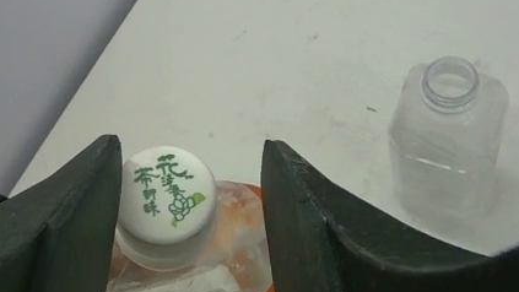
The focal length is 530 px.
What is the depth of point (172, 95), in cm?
71.8
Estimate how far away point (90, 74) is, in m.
0.785
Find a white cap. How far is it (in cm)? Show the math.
Pixel: (169, 193)
Edges: (161, 268), (174, 148)
Size in pixels = √((174 - 161)² + (268 - 148)²) = 121 px
Actual size ≈ 3.5 cm
Distance = focal length · actual size / size in pixels = 530 · 3.5 / 121 = 15.3 cm
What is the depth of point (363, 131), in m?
0.606
